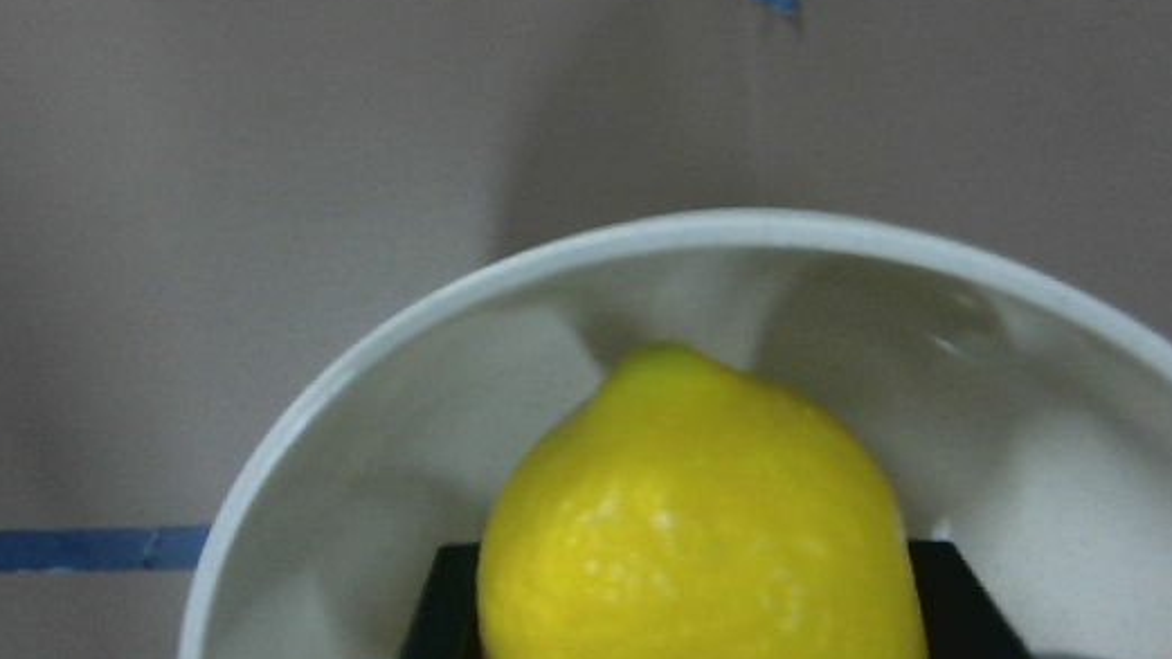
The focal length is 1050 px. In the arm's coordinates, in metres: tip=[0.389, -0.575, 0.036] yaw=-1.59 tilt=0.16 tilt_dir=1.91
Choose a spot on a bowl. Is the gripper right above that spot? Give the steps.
Bowl: at (1134, 516)
Going straight down, the gripper lands at: (693, 594)
Gap right in the picture ≈ 0.073 m
Gap up in the picture ≈ 0.000 m
Picture right, in the arm's axes = (cos(yaw), sin(yaw)) = (cos(-1.59), sin(-1.59)) = (-0.019, -1.000)
Picture up, in the arm's axes = (-sin(yaw), cos(yaw)) = (1.000, -0.019)
Move = gap right × picture right + gap up × picture up = 0.073 × (-0.019, -1.000) + 0.000 × (1.000, -0.019) = (-0.001, -0.073) m
New position = tip + move = (0.389, -0.575) + (-0.001, -0.073) = (0.388, -0.648) m
Length of the move = √((-0.001)² + (-0.073)²) = 0.073 m
Lined up (within 0.02 m)? 0.073 ≥ 0.02, so no
